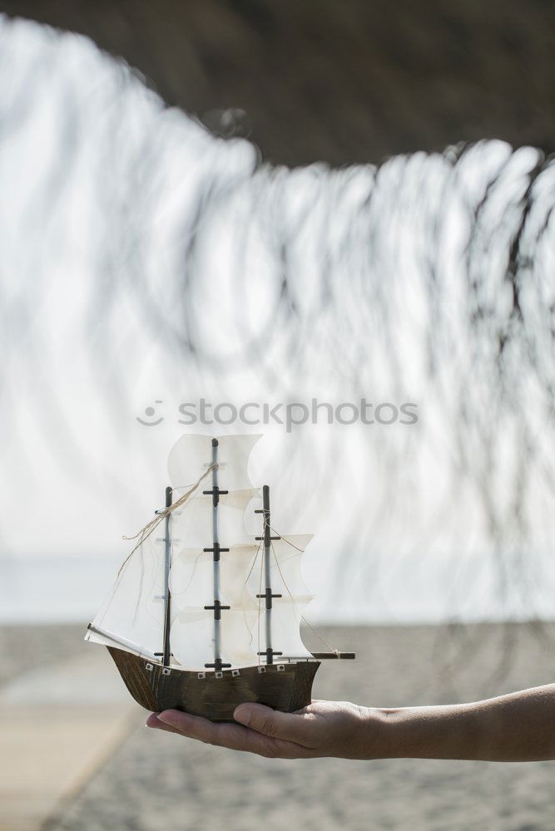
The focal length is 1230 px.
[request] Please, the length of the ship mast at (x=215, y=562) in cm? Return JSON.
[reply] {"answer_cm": 17.5}
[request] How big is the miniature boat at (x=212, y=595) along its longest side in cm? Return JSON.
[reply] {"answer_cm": 22.5}
